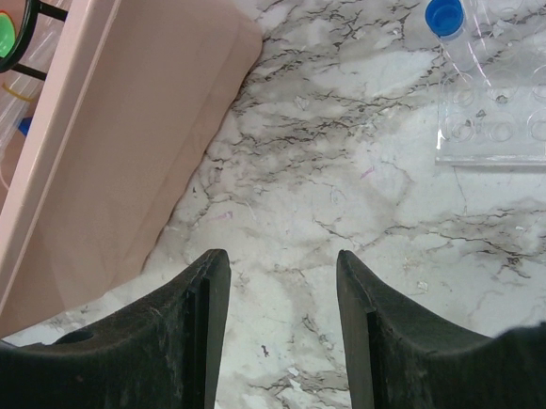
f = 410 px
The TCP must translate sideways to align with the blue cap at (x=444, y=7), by 2 in right.
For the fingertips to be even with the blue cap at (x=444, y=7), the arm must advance 3 in.
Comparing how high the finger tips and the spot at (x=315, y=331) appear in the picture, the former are higher.
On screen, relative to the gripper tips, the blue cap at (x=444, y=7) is higher.
